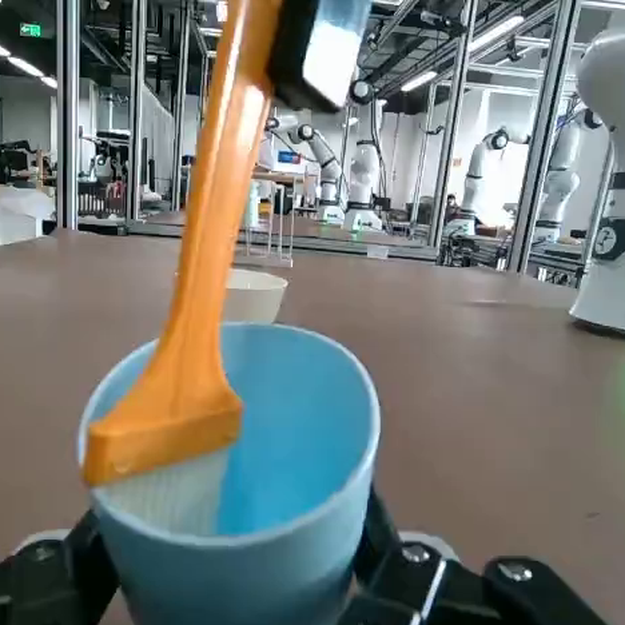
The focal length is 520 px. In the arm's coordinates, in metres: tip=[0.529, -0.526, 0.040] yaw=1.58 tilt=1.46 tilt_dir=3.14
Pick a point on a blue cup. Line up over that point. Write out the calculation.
Blue cup: at (246, 496)
Where the gripper would land: (246, 495)
Gap right in the image ≈ 0.000 m
Gap up in the image ≈ 0.002 m
Image right, in the arm's axes = (cos(yaw), sin(yaw)) = (cos(1.58), sin(1.58)) = (-0.009, 1.000)
Image up, in the arm's axes = (-sin(yaw), cos(yaw)) = (-1.000, -0.009)
Move = gap right × image right + gap up × image up = 0.000 × (-0.009, 1.000) + 0.002 × (-1.000, -0.009) = (-0.002, 0.000) m
Target = tip + move = (0.529, -0.526) + (-0.002, 0.000) = (0.527, -0.526) m
Length of the move = √((-0.002)² + 0.000²) = 0.002 m
Lined up to begin with (within 0.02 m)? 0.002 < 0.02, so yes
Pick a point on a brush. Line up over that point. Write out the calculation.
Brush: at (194, 314)
Where the gripper would land: (246, 495)
Gap right in the image ≈ -0.011 m
Gap up in the image ≈ -0.042 m (as if seen from straight overhead; perspective puts the point's pixel above the landing spot)
Image right, in the arm's axes = (cos(yaw), sin(yaw)) = (cos(1.58), sin(1.58)) = (-0.009, 1.000)
Image up, in the arm's axes = (-sin(yaw), cos(yaw)) = (-1.000, -0.009)
Move = gap right × image right + gap up × image up = -0.011 × (-0.009, 1.000) + (-0.042) × (-1.000, -0.009) = (0.042, -0.011) m
Target = tip + move = (0.529, -0.526) + (0.042, -0.011) = (0.571, -0.537) m
Length of the move = √(0.042² + (-0.011)²) = 0.043 m
Lined up to begin with (within 0.02 m)? 0.043 ≥ 0.02, so no
